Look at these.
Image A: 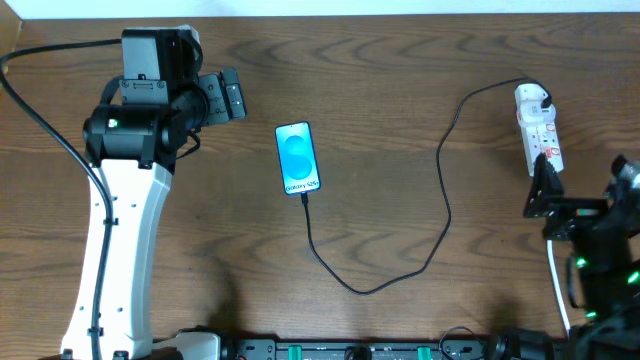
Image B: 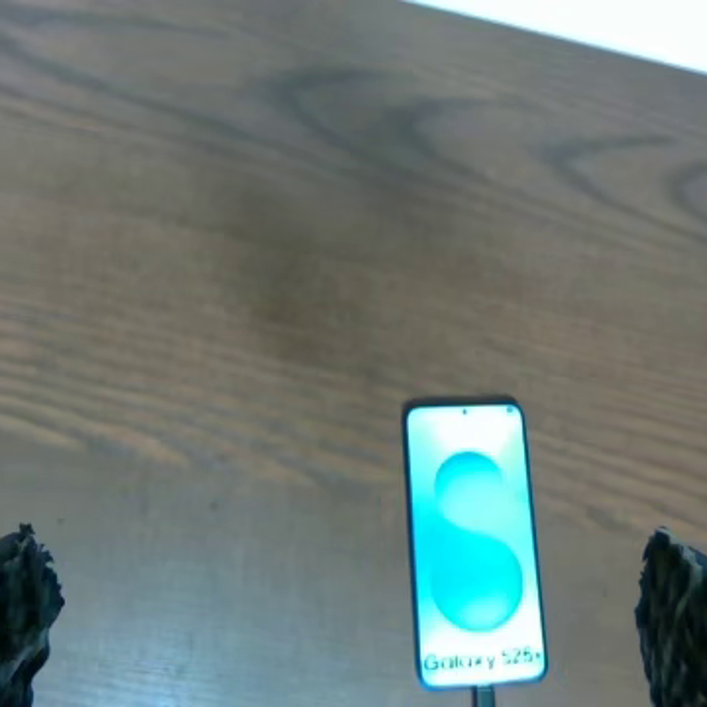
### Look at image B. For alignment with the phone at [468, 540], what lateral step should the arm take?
That's 0.066 m right.

